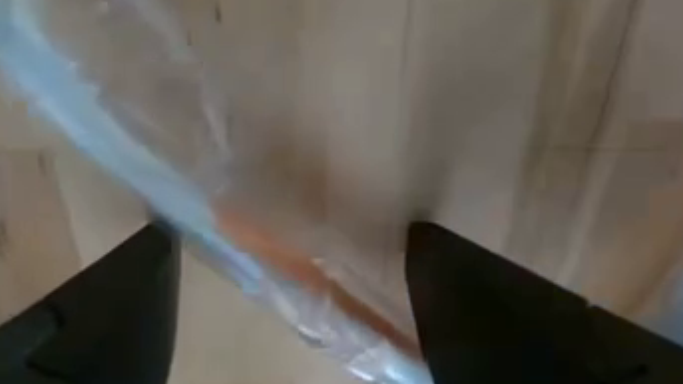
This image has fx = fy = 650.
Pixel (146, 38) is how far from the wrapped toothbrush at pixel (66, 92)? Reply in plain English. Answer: Around 1.6 cm, point to point.
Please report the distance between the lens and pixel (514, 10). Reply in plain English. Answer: The depth is 8.6 cm.
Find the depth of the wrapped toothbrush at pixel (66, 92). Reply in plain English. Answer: About 8.9 cm from the camera.
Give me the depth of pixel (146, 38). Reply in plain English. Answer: I'd say 8.5 cm.
